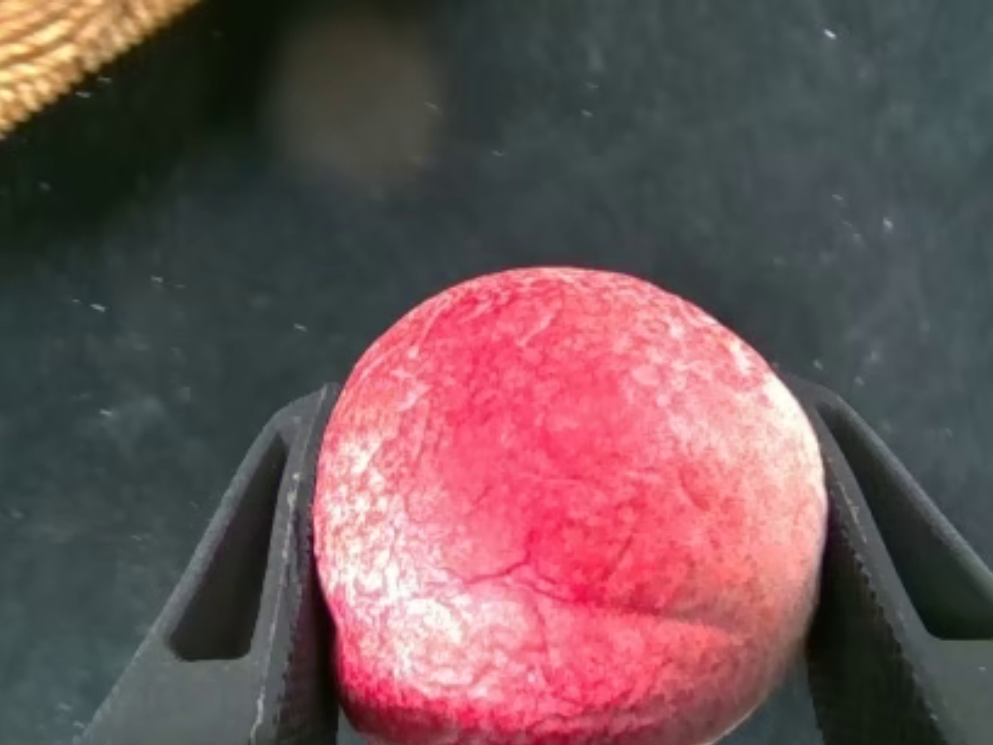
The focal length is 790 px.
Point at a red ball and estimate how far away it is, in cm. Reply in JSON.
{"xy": [568, 514], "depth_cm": 8.1}
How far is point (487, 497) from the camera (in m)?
0.083
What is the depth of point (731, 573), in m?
0.083
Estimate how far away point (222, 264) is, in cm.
13.9
